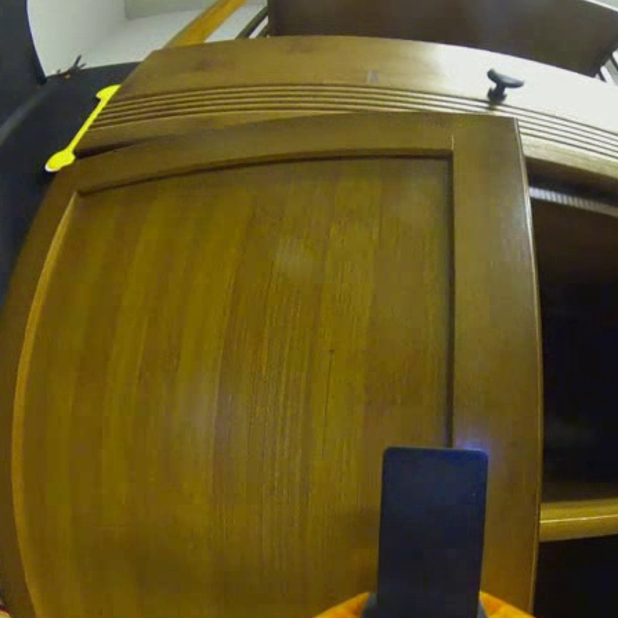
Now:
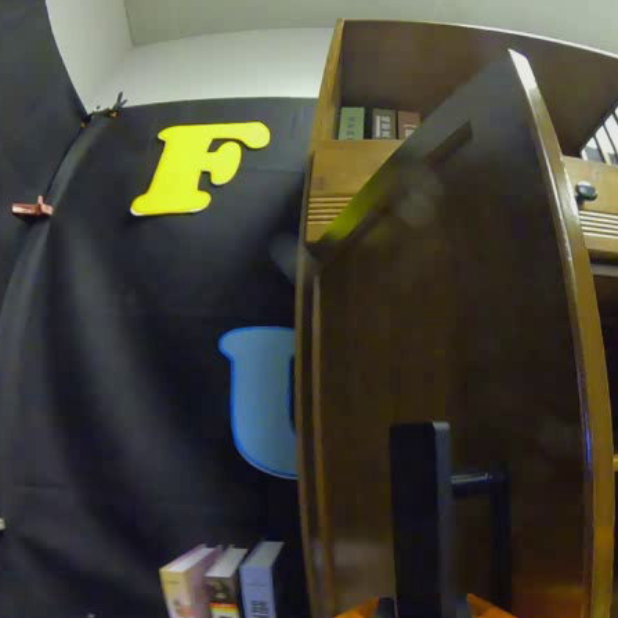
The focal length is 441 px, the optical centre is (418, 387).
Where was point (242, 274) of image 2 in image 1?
hidden
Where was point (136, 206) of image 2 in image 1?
[50, 162]
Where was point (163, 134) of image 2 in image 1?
[101, 93]
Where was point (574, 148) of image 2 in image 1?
hidden
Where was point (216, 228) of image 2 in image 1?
hidden
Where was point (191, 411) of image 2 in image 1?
hidden
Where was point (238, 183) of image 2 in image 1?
hidden
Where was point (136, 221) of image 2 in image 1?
[47, 178]
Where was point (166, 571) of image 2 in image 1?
out of view
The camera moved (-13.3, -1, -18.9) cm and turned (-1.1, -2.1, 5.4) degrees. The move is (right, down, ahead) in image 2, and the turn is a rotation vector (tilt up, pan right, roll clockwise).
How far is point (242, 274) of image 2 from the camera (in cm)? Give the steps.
Same point in image 1: hidden, so can't triangulate
Depth ~ 79.1 cm
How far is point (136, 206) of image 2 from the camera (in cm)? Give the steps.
Same point in image 1: (50, 162)
Lens distortion: too large to triangulate
Depth ~ 73.4 cm
